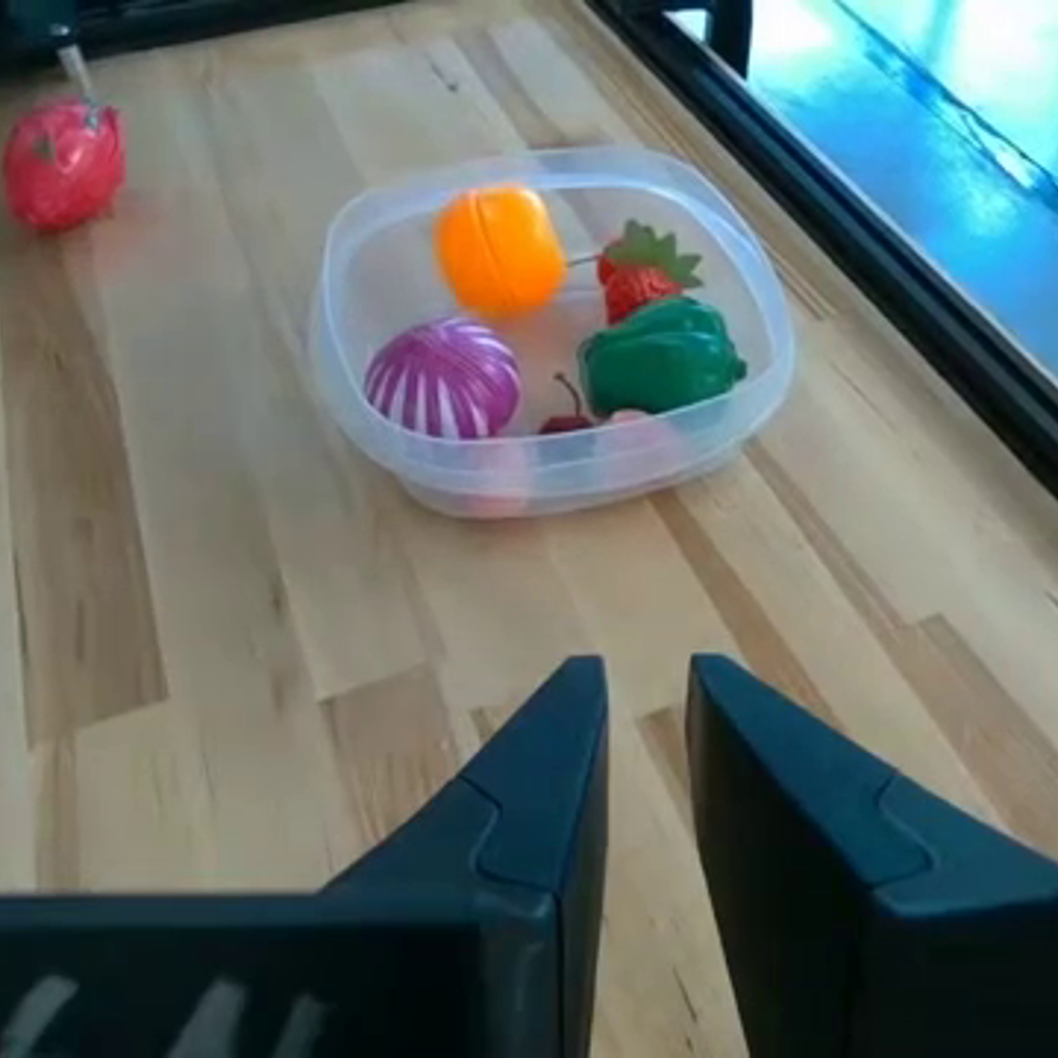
To tow the green pepper at (x=662, y=365) farther from the orange toy fruit at (x=495, y=236), which way should the robot drag it, left or right? right
If the green pepper at (x=662, y=365) and the orange toy fruit at (x=495, y=236) swapped places, on which side of the orange toy fruit at (x=495, y=236) would the green pepper at (x=662, y=365) then be in the image, right or left? left
